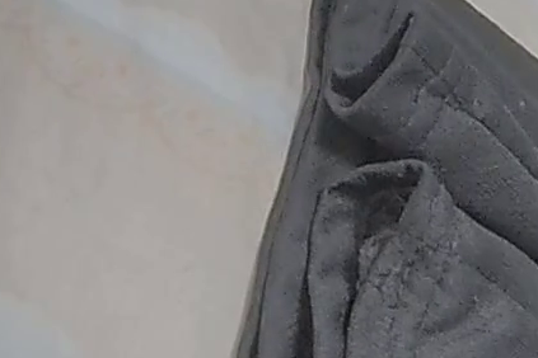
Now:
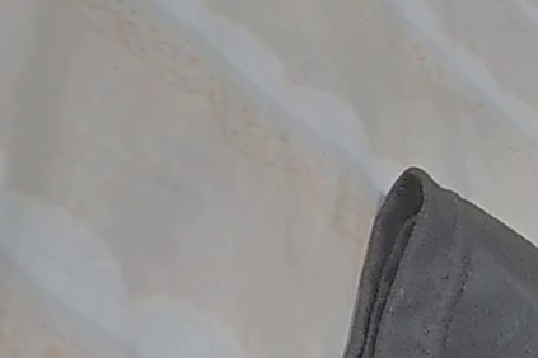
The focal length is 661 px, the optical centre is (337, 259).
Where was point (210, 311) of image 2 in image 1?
[192, 20]
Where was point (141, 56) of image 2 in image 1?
out of view
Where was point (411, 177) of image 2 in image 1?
out of view
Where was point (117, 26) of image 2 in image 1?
out of view
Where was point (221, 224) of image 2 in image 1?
out of view
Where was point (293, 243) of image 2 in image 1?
out of view
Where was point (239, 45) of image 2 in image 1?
out of view
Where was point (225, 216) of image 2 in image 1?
out of view
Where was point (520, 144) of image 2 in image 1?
out of view
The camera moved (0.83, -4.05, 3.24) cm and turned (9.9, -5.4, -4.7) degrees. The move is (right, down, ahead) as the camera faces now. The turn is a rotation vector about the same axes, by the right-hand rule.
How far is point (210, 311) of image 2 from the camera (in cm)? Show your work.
In image 1: (192, 20)
Lens distortion: too large to triangulate
Estimated depth ≈ 12.2 cm
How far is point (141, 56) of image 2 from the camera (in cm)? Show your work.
In image 1: out of view, so can't triangulate
Estimated depth ≈ 14.3 cm
